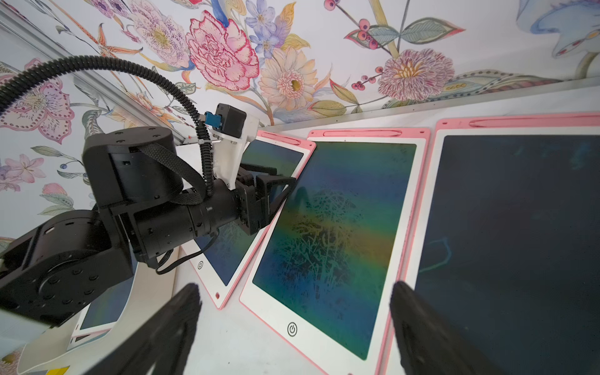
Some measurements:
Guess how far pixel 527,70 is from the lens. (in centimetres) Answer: 24.1 centimetres
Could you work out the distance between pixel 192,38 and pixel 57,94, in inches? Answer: 17.6 inches
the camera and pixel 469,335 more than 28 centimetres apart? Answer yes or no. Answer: no
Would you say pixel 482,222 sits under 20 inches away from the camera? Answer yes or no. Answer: yes
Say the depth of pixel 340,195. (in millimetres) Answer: 294 millimetres
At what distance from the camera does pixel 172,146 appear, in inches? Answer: 7.8 inches
